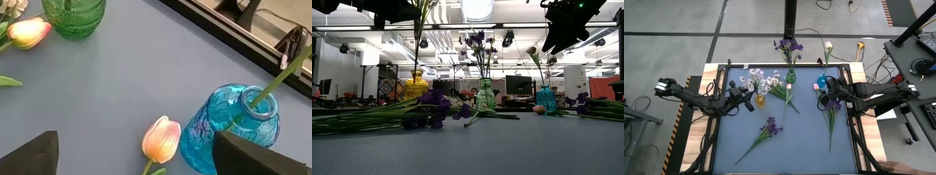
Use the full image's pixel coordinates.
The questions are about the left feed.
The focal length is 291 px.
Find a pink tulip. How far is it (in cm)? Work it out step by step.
Location: (160, 139)
Edges: (152, 160), (171, 121)
Span in the image = √((171 − 152)² + (160 − 121)²) = 43 px
Physical span ≈ 4.3 cm
Depth = focal length × physical span / span in the image = 291 × 4.3 / 43 = 29.1 cm
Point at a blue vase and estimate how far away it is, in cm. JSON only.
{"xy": [222, 110], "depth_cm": 23.7}
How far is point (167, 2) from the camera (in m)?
0.397
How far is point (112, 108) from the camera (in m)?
0.322
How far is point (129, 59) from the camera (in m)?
0.355
